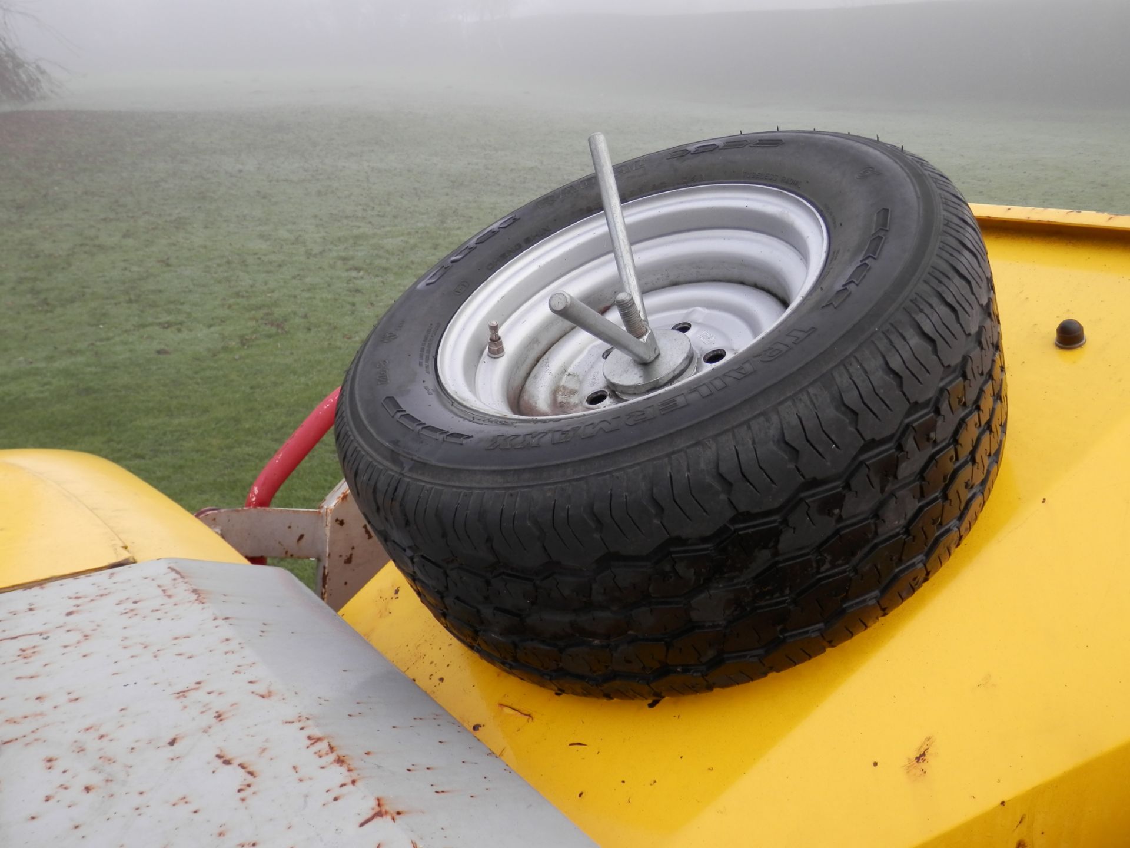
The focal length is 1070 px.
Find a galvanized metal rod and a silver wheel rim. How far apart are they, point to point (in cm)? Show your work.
Galvanized metal rod: at (616, 221), depth ≈ 99.4 cm
Silver wheel rim: at (680, 282), depth ≈ 113.3 cm
Gap across the image ≈ 8.4 cm
Depth gap = 113.3 - 99.4 = 13.9 cm
Straight-line distance = √(gap across the image² + depth gap²) = √(8.4² + 13.9²) = 16.2 cm
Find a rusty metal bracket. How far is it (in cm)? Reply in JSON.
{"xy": [308, 539], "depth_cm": 128.9}
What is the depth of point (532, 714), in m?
0.890
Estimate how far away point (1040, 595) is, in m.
0.801
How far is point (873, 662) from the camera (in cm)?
80.1
